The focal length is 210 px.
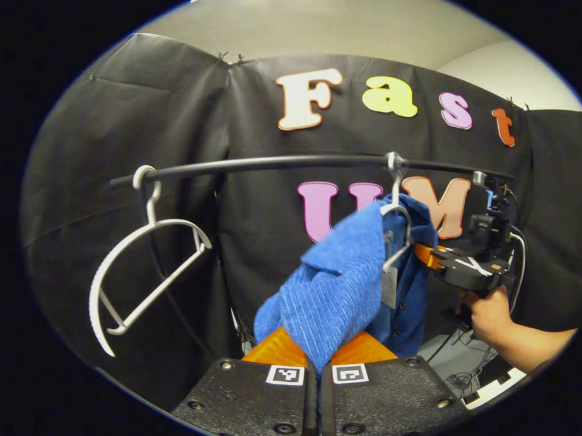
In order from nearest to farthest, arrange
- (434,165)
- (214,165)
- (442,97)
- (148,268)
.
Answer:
(214,165) → (434,165) → (148,268) → (442,97)

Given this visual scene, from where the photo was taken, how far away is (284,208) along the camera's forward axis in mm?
768

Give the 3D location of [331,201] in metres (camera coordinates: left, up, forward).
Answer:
(-0.153, 0.069, 0.743)

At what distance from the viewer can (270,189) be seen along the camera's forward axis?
0.760m

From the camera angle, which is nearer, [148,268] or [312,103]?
[148,268]

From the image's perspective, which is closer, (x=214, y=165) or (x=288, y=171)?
(x=214, y=165)

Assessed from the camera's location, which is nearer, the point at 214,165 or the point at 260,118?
the point at 214,165

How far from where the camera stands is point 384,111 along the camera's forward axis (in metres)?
0.625

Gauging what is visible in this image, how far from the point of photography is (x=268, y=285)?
2.689ft

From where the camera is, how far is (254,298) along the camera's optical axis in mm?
832

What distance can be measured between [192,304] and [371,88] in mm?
1191

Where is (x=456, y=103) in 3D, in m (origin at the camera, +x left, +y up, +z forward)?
(-0.741, 0.630, 0.542)

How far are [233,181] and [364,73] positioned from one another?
2.512ft

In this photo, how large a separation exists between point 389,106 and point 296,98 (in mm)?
377

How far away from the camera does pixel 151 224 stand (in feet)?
0.709

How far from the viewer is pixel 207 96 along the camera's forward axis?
0.607m

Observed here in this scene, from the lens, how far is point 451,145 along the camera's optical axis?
0.598m

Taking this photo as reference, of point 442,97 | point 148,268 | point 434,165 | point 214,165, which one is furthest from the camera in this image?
point 442,97

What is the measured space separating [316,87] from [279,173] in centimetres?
43.7

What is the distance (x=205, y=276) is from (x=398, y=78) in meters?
1.257

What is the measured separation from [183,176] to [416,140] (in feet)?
2.601

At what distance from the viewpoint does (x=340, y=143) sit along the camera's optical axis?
69.1cm

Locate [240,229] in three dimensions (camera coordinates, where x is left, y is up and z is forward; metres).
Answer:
(0.201, -0.052, 0.781)
